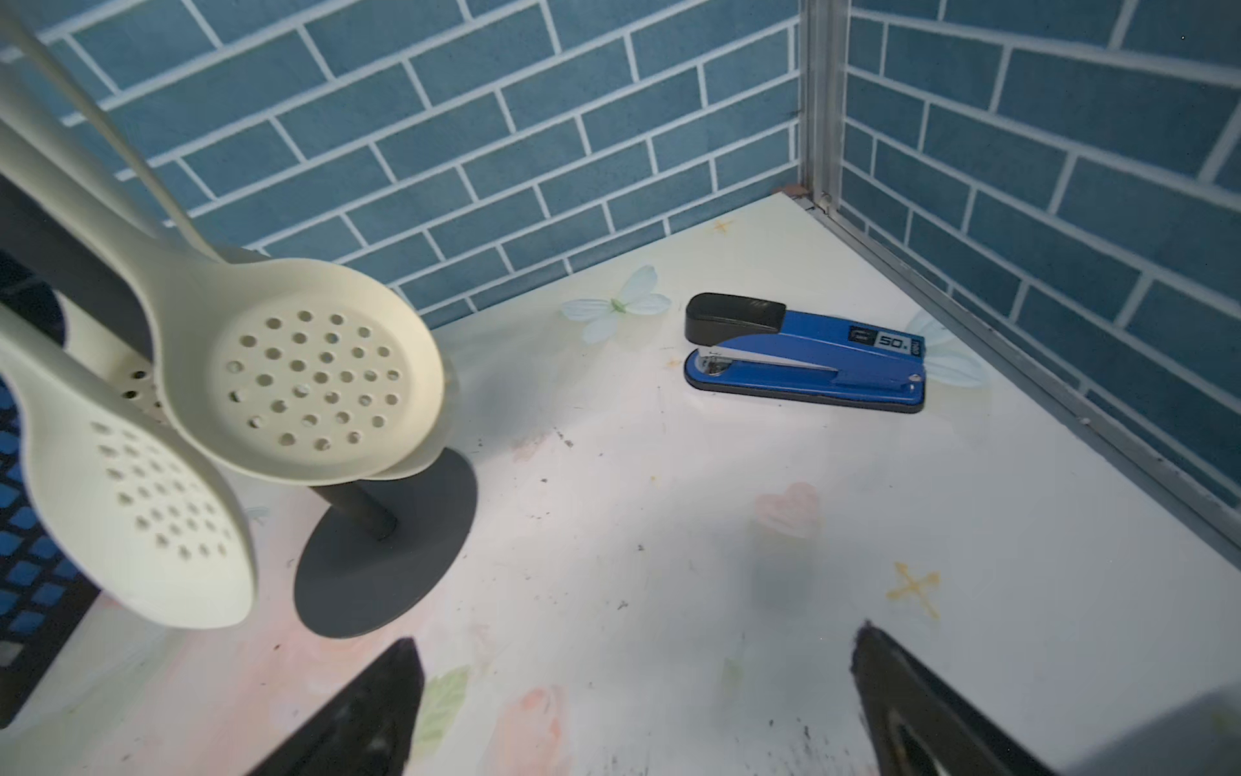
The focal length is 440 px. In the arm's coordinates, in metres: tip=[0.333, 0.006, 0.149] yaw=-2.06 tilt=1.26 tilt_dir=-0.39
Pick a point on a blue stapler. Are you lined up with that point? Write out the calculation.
Blue stapler: at (769, 351)
Where the gripper would land if lowered vertically: (719, 764)
Gap right in the picture: about 0.068 m
Gap up in the picture: about 0.203 m
Picture right, in the arm's axes = (cos(yaw), sin(yaw)) = (cos(-2.06), sin(-2.06)) = (-0.470, -0.883)
Picture up, in the arm's axes = (-sin(yaw), cos(yaw)) = (0.883, -0.470)
Move = gap right * picture right + gap up * picture up = 0.068 * (-0.470, -0.883) + 0.203 * (0.883, -0.470) = (0.147, -0.155) m
Target = tip + move = (0.333, 0.006) + (0.147, -0.155) = (0.480, -0.149) m
Length of the move = sqrt(0.147^2 + (-0.155)^2) = 0.214 m
Lined up (within 0.02 m)? 0.214 >= 0.02, so no
